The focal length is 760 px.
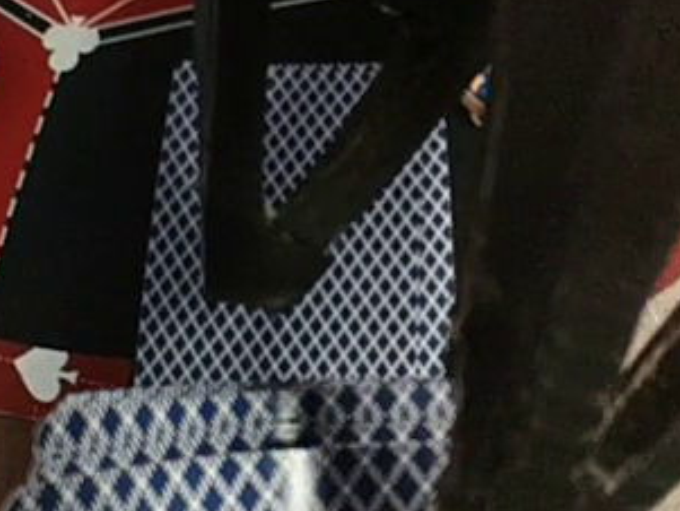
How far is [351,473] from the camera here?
0.074m

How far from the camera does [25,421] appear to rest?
0.166 metres

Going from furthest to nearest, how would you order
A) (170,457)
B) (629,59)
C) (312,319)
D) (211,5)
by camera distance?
(312,319)
(211,5)
(170,457)
(629,59)

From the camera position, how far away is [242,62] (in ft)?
0.394

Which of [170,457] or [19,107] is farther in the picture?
[19,107]

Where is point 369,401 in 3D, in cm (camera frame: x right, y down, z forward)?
(0.3, 1.5, 7.7)

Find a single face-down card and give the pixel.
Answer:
(328, 265)

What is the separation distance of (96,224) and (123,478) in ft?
0.391

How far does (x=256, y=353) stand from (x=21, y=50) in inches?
4.16

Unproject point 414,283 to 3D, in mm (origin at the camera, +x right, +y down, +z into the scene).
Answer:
(17, 6, 169)

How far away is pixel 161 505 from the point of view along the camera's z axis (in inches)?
2.67

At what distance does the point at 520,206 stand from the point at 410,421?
3.4 centimetres

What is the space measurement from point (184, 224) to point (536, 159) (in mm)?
135

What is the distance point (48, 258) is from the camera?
174 mm

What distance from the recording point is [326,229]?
13.6 cm

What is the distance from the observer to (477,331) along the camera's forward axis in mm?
56

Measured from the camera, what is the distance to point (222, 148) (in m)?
0.122

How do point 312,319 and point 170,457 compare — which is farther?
point 312,319
